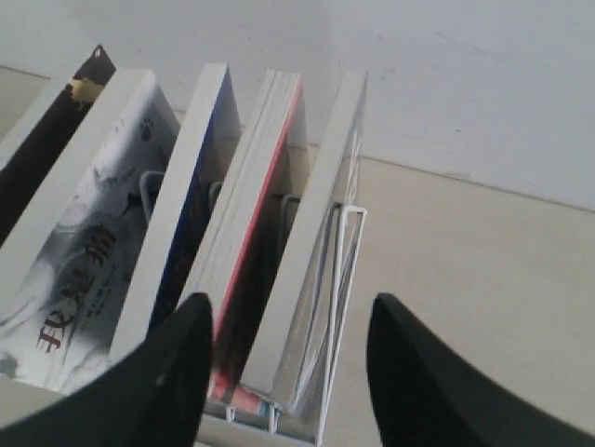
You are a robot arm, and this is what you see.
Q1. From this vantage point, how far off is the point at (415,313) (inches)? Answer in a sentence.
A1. The distance from the camera to the point at (415,313) is 14.1 in.

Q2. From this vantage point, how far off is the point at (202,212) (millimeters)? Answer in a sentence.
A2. From where the picture was taken, the point at (202,212) is about 221 mm away.

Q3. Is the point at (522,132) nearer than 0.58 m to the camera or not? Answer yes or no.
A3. Yes

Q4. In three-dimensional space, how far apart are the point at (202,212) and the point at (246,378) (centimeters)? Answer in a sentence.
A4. The actual distance between the point at (202,212) and the point at (246,378) is close to 9.3 cm.

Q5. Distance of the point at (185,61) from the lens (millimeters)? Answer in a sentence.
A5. The distance between the lens and the point at (185,61) is 406 mm.

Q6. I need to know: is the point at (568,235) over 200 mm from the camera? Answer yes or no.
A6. Yes

